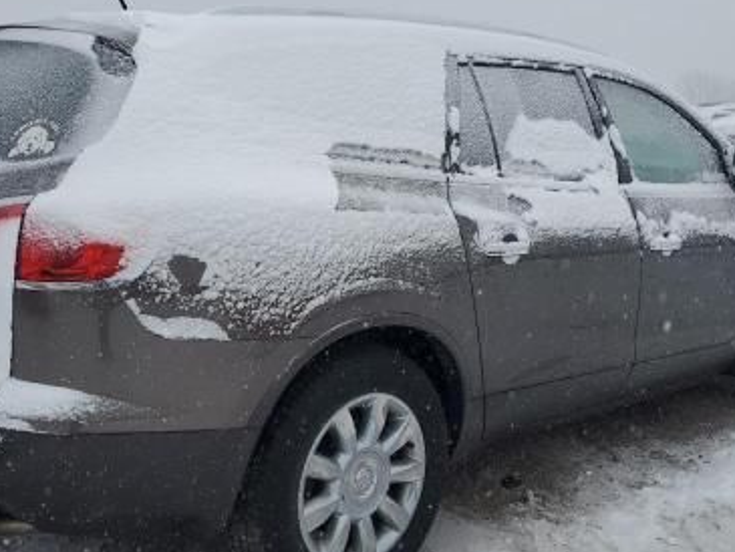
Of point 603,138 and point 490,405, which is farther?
point 603,138

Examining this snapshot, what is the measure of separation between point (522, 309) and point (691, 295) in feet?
3.75

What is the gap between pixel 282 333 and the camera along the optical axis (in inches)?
89.9

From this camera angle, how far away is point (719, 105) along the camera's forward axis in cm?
3932

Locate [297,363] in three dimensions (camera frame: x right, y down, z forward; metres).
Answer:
(-0.19, 0.23, 2.34)

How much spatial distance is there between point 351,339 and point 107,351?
74 centimetres

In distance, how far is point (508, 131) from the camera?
3085 mm

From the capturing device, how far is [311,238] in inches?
93.0

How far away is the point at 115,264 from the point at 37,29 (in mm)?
964

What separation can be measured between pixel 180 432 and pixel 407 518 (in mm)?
874

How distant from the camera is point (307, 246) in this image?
7.70ft

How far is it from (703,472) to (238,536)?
2.18 metres

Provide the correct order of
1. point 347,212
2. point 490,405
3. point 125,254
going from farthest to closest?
point 490,405 → point 347,212 → point 125,254

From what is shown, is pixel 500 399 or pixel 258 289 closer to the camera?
pixel 258 289

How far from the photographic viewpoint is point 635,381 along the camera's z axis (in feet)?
11.8

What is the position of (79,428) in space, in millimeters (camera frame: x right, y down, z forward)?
(-667, 352, 2049)

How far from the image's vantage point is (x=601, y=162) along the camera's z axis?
344 centimetres

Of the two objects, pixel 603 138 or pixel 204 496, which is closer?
pixel 204 496

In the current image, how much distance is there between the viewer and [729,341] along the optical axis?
4078 mm

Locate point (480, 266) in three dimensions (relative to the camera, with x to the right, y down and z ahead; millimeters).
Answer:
(349, -28, 2791)

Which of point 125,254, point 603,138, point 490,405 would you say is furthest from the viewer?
point 603,138

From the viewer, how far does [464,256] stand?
274 centimetres

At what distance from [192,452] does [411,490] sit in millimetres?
799
